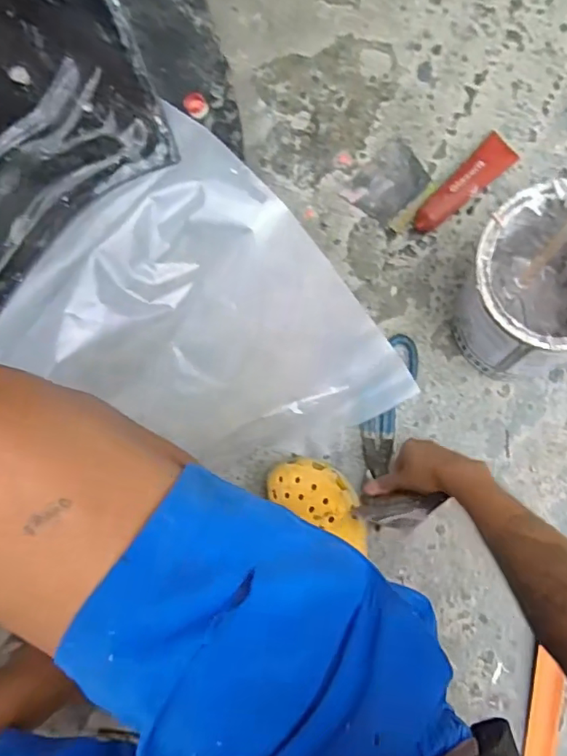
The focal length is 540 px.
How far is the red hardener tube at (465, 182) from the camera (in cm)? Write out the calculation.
Endpoints: (417, 232), (507, 143)
Real span ~ 16.5 cm
Span in pixels = sqrt((507 - 417)**2 + (232 - 143)**2) = 127 px
Depth = focal length * real span / span in pixels = 540 * 16.5 / 127 = 70.2 cm
